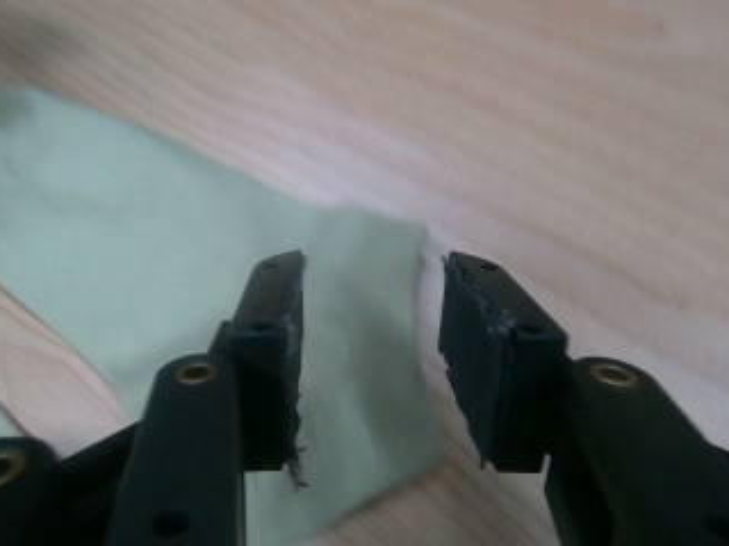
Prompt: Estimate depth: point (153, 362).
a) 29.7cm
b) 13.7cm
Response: b)

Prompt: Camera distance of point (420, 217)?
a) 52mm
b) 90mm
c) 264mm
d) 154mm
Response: d)

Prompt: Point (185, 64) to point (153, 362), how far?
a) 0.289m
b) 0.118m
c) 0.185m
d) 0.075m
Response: b)

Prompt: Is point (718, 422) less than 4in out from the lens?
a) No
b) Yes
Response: a)

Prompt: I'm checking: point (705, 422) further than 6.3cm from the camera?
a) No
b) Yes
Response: b)

